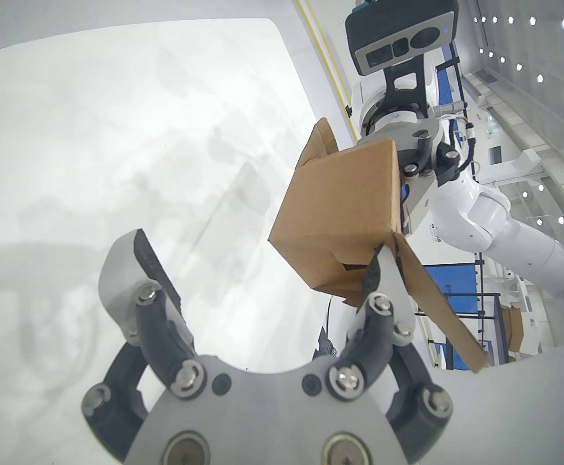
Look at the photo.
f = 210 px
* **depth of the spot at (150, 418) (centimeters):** 5
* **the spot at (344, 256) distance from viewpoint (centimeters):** 13
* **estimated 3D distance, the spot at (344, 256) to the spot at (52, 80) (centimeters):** 28
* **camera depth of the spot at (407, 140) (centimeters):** 17
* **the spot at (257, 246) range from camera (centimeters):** 35
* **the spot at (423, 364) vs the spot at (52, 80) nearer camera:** spot at (423, 364)
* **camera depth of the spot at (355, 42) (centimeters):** 14
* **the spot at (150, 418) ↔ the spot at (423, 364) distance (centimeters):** 9
